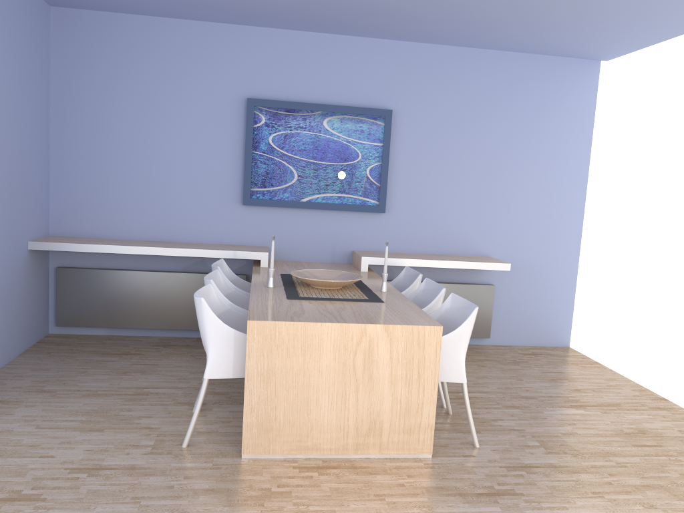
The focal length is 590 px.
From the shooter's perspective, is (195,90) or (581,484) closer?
(581,484)

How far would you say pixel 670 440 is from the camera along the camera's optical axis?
3.60 metres

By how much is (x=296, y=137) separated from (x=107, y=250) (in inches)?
70.8

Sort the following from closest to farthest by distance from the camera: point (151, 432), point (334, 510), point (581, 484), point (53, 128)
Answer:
point (334, 510), point (581, 484), point (151, 432), point (53, 128)

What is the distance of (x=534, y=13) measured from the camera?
4.18 metres

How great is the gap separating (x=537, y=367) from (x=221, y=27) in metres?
3.89

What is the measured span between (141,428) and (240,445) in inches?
23.2

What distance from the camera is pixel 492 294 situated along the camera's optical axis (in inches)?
216

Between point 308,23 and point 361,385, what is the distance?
3105 mm

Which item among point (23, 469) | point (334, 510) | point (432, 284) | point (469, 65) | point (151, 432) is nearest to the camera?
point (334, 510)

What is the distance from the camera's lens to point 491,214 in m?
5.47

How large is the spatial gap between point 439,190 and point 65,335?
350cm

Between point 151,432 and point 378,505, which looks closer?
point 378,505

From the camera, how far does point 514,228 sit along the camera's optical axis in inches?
217

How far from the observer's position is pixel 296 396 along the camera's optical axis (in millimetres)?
3012

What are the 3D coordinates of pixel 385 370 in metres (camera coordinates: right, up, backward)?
(0.23, -0.59, -3.06)

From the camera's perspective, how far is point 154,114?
497cm

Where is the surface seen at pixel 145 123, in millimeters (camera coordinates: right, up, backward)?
(-1650, 1112, -4968)

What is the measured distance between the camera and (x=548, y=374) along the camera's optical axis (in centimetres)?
480

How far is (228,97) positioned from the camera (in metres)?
5.03

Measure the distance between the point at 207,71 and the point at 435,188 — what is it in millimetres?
2220

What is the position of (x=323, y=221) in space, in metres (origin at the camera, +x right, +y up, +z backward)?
(-0.16, 0.31, -5.27)

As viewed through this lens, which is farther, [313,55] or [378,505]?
[313,55]
